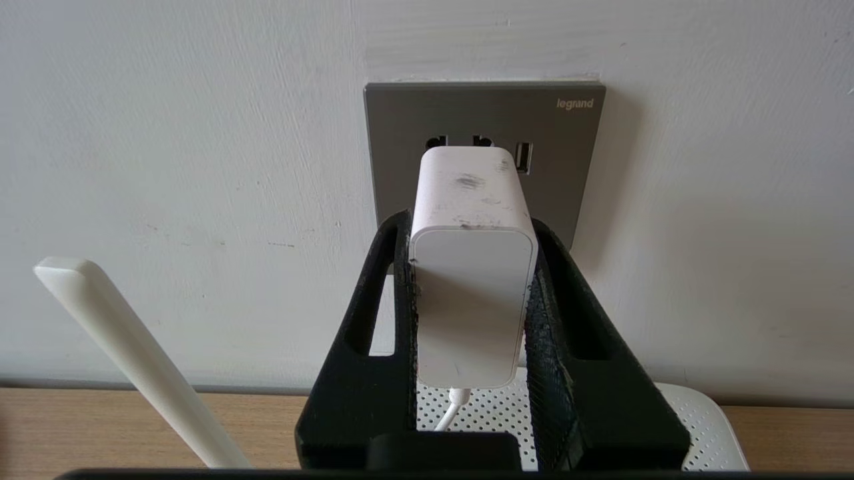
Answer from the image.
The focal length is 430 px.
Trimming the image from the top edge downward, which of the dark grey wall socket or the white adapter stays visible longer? The white adapter.
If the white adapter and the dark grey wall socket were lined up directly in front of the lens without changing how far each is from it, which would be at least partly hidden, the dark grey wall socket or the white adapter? The dark grey wall socket.
